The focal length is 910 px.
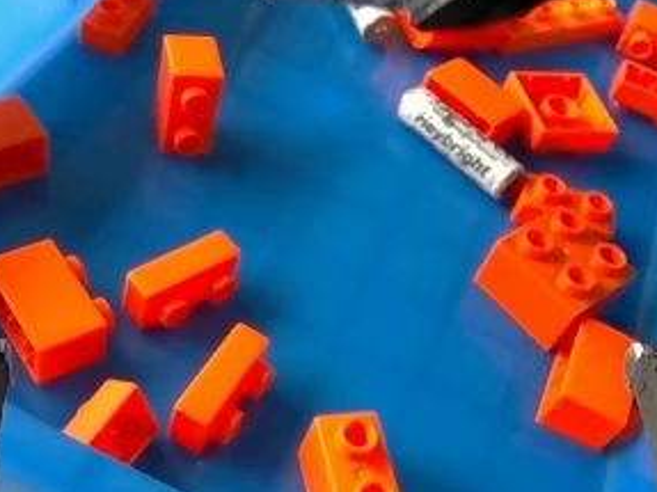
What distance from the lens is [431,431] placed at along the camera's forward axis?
0.223 meters

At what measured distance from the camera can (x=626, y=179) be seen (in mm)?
309

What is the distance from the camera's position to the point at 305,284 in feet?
0.797

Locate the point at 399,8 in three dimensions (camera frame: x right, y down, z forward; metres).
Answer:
(0.019, -0.066, 0.259)

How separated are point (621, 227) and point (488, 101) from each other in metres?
0.057

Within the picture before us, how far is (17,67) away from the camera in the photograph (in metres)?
0.263

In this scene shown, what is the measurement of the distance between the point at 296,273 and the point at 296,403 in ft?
0.136

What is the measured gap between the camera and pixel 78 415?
18.5cm

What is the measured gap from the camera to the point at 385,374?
0.756 feet

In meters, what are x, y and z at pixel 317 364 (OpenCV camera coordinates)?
(-0.003, 0.030, 0.226)

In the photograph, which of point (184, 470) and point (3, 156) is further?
point (3, 156)

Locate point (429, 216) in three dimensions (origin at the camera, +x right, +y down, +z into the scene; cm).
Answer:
(2.9, -0.8, 27.3)

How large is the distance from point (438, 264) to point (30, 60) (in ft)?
0.443

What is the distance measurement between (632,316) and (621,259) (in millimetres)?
24

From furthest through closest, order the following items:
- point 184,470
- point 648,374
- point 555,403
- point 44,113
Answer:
point 44,113 → point 555,403 → point 184,470 → point 648,374

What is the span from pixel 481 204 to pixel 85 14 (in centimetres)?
13.6

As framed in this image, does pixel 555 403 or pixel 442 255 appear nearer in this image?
pixel 555 403

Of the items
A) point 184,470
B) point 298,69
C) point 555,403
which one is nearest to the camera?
point 184,470

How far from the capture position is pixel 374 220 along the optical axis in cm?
26.6

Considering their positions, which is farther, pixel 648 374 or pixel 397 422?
pixel 397 422

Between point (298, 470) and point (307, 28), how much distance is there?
0.172m

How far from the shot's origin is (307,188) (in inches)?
10.55

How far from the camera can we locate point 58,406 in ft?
0.647
